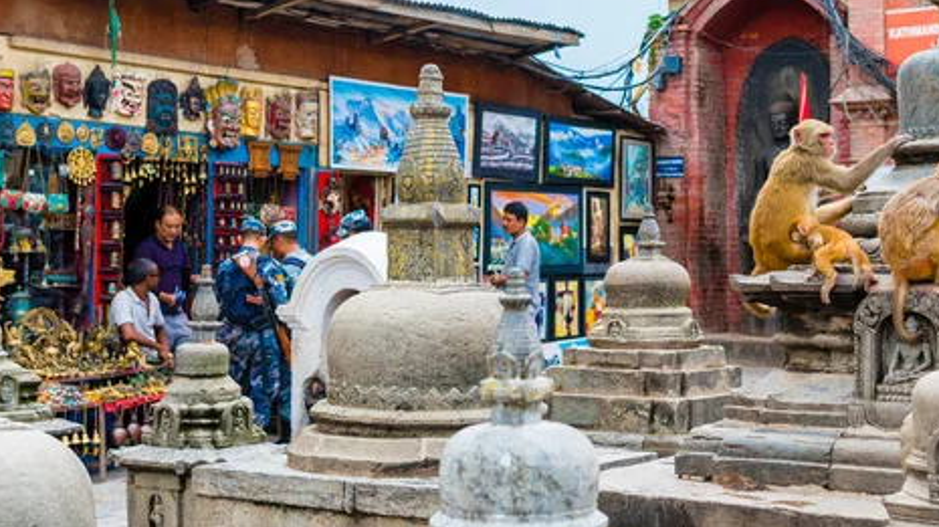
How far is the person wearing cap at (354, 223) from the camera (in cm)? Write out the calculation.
Edge pixels: (336, 233), (371, 222)
Actual size: about 32.6 cm
Apparent size = sqrt((371 - 336)^2 + (233 - 222)^2) = 37 px
Focal length: about 1400 px
Depth = focal length * actual size / apparent size = 1400 * 32.6 / 37 = 1233.5 cm
